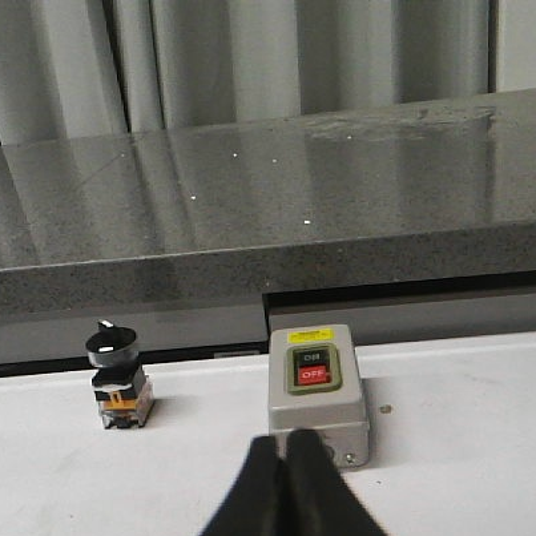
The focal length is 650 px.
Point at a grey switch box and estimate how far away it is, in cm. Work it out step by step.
Position in the image: (314, 375)
Opposite edges: (269, 395), (363, 395)
Apparent size = 363 - 269 = 94 px
Physical size: about 5.6 cm
Depth = focal length * physical size / apparent size = 650 * 5.6 / 94 = 38.7 cm
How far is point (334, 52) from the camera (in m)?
1.101
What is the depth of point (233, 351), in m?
0.550
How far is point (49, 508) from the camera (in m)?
0.396
